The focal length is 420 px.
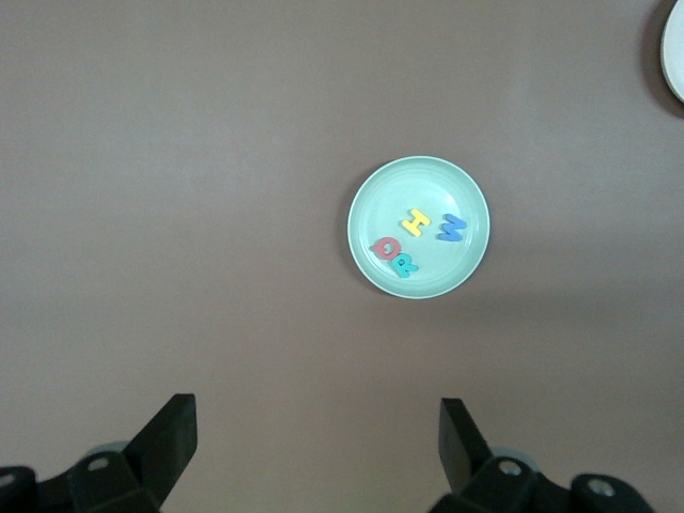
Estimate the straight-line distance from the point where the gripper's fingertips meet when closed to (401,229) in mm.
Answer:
455

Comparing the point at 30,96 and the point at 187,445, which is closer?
the point at 187,445

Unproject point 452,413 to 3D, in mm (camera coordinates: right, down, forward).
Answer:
(35, 50, 136)

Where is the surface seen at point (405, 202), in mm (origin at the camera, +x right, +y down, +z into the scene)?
(86, -84, 592)

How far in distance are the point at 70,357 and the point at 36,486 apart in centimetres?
62.2

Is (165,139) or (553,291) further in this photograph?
(553,291)

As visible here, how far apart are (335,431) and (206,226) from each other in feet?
1.213

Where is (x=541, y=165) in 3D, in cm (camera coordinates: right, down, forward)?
(28.3, -13.9, 59.5)

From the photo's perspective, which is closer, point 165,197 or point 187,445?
point 187,445

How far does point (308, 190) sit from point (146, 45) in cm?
29.1

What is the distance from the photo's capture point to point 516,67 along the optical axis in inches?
22.57

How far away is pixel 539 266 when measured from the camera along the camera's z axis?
0.617m

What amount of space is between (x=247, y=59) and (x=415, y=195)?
29.6cm

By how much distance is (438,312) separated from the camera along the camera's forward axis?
623mm

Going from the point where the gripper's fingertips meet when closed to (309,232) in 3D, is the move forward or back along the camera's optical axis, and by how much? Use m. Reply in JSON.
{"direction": "forward", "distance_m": 0.435}

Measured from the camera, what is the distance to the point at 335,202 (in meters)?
0.594

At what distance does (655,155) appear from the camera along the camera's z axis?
59.9 cm

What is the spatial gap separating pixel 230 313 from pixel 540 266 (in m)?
0.467

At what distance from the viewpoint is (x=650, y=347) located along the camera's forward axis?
0.641 meters

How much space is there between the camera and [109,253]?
596mm

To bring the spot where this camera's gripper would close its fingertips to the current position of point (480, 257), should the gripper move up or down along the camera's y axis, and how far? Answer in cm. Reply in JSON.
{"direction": "up", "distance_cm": 6.8}

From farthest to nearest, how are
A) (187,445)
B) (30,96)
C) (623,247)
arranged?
(623,247) > (30,96) > (187,445)

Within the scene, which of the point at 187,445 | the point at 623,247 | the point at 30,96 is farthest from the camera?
the point at 623,247

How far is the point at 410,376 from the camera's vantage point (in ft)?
2.090

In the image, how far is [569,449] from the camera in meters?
0.662

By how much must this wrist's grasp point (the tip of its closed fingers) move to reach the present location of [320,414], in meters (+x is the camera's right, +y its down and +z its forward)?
(-0.029, 0.176, 0.478)

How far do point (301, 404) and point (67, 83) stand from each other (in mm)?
564
